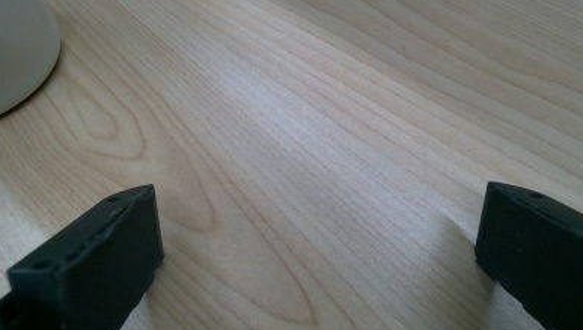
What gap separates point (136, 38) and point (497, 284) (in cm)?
15.7

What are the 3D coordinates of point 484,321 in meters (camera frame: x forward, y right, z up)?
(0.087, 0.052, -0.042)

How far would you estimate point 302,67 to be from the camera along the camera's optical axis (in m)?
0.129

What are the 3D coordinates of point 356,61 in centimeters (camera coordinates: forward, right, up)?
(13.1, 2.6, 4.1)

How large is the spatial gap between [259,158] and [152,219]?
0.043 metres

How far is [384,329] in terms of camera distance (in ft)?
0.281

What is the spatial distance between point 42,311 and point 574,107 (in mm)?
165

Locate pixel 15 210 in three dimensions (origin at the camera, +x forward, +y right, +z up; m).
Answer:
(0.101, -0.086, -0.014)

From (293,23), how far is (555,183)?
114 millimetres

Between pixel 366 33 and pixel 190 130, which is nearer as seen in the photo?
pixel 190 130

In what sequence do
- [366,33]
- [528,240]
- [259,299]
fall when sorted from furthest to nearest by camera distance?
[366,33] > [259,299] > [528,240]

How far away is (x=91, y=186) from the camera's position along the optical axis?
10.4 cm

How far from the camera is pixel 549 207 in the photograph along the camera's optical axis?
6.7cm

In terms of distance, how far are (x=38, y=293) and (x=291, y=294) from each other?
0.058 meters

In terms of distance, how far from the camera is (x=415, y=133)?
0.115 m

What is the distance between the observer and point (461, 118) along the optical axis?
118 mm

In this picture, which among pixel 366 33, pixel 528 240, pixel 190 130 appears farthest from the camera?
pixel 366 33

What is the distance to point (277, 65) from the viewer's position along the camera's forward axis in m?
0.130

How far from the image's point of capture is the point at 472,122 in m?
0.117

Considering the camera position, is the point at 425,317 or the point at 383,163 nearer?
the point at 425,317

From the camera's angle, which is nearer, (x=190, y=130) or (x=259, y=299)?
(x=259, y=299)

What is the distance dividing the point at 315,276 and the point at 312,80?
2.84 inches

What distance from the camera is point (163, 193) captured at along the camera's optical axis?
0.340 ft
